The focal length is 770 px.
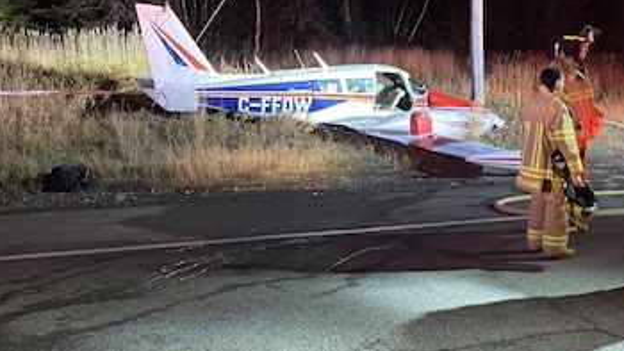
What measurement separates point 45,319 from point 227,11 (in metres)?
36.9

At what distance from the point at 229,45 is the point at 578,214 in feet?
105

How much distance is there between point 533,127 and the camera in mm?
6866

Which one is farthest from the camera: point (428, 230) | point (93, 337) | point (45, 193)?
point (45, 193)

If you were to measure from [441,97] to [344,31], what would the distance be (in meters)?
28.8

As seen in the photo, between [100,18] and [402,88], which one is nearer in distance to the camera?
[402,88]

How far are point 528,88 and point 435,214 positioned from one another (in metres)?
14.2

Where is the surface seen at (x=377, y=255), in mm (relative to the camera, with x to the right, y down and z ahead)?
(601, 740, 7094)

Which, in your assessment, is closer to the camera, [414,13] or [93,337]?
[93,337]

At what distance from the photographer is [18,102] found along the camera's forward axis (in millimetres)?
14941

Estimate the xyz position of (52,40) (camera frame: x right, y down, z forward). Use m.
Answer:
(-6.26, -3.27, 18.98)

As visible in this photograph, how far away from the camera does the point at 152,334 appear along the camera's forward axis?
4971 millimetres

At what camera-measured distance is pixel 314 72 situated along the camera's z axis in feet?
48.0

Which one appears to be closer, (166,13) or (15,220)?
(15,220)

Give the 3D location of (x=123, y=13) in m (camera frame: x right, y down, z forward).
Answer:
(-7.52, -6.48, 31.37)

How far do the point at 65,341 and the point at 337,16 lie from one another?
41.5m

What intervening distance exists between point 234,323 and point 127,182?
22.6ft

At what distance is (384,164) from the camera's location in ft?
43.7

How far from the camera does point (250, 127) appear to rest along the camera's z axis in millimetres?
14778

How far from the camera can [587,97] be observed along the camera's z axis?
8201 mm

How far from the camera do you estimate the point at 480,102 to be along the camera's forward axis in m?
15.9

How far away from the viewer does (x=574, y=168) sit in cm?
661

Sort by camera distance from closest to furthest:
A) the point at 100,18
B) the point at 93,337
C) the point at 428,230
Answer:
the point at 93,337
the point at 428,230
the point at 100,18
